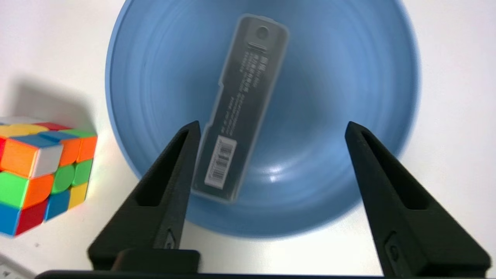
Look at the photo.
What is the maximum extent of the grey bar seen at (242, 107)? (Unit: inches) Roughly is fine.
Approximately 5 inches.
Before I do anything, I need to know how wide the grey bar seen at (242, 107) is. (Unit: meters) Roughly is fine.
Looks like 0.03 meters.
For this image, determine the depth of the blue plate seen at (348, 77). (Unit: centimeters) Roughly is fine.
The depth is 18 centimeters.
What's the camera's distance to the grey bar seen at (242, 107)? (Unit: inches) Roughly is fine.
Roughly 7 inches from the viewpoint.
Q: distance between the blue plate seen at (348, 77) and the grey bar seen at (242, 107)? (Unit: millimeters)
That's roughly 82 millimeters.
